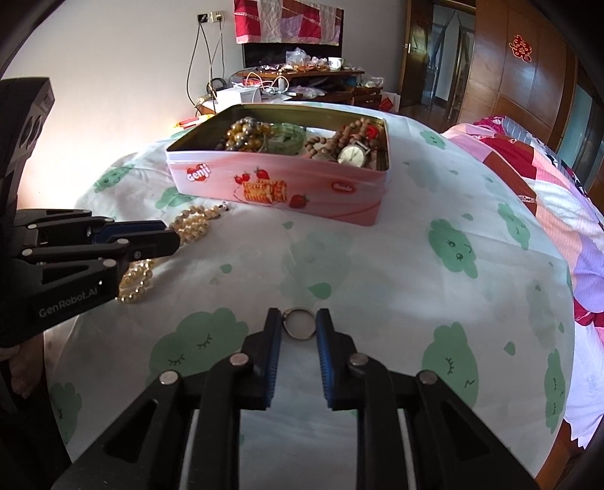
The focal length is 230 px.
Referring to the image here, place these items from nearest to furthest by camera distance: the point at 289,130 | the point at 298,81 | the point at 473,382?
the point at 473,382 < the point at 289,130 < the point at 298,81

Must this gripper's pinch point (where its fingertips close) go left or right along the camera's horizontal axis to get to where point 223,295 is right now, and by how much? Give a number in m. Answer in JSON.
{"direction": "left", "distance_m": 0.045}

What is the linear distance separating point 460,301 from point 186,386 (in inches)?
6.45

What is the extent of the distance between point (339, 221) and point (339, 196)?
0.90 inches

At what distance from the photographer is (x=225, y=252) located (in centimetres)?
15.7

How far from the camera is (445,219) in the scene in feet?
0.577

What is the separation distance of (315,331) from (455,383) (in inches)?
3.64

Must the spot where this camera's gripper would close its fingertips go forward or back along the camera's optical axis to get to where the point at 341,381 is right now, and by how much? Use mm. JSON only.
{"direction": "back", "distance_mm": 63}

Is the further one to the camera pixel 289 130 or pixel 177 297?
pixel 289 130

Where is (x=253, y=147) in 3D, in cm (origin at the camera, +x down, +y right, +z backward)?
(-10.9, -4.0, -21.0)

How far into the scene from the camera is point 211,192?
0.628ft

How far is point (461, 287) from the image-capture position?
5.25 inches

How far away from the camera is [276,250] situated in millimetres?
158

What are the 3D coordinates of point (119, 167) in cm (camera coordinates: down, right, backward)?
(-11.7, -22.9, -22.2)

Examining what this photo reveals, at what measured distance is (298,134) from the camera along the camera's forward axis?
249 millimetres

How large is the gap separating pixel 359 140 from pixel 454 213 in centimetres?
11.7

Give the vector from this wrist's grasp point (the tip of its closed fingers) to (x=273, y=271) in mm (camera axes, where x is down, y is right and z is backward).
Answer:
(-27, -15, -18)

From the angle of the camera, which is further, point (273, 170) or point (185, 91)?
point (185, 91)

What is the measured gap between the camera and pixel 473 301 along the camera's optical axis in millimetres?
125

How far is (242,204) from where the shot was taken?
0.621 ft

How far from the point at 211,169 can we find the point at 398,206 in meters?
0.163

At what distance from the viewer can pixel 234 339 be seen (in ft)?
0.393

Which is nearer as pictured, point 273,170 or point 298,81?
point 273,170

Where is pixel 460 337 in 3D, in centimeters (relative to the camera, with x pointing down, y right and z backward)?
(5.1, 10.4, -11.2)

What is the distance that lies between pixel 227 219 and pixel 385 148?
0.489 ft

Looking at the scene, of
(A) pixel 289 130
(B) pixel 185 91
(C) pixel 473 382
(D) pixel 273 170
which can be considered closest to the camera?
(C) pixel 473 382

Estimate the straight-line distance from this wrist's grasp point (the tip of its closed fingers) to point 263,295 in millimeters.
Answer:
25
